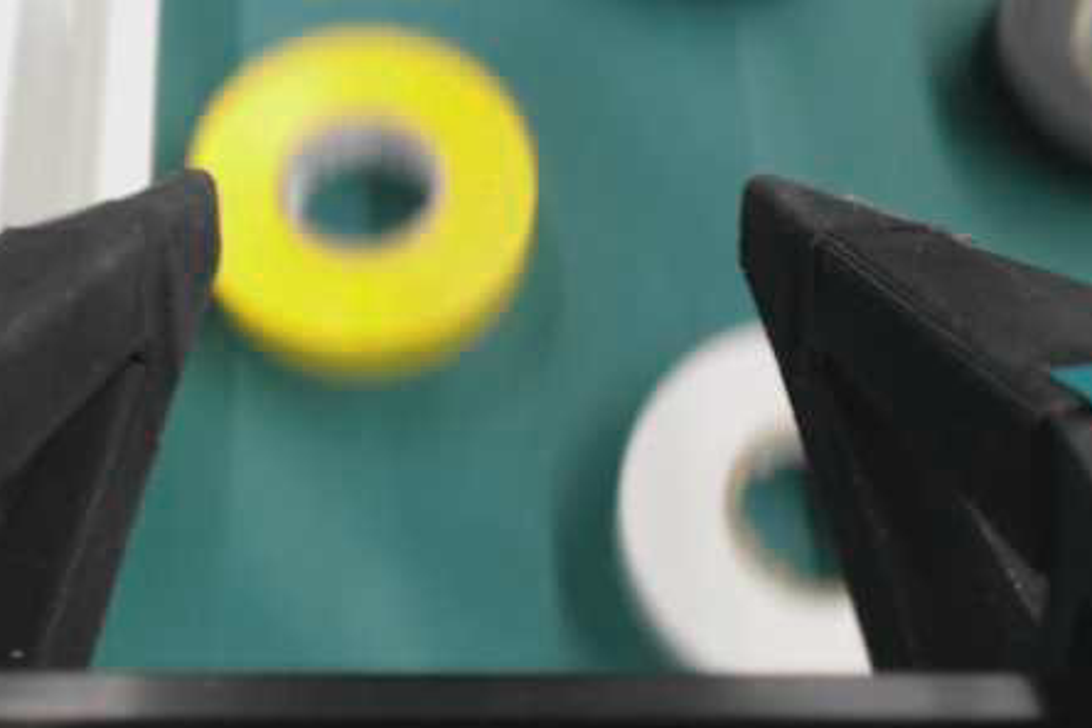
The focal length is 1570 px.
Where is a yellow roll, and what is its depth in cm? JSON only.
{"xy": [343, 94], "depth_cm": 34.1}
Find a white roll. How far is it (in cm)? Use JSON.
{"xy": [724, 608], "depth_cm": 28.9}
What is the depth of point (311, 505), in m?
0.314
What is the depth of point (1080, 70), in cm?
34.4
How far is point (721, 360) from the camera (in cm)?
31.2
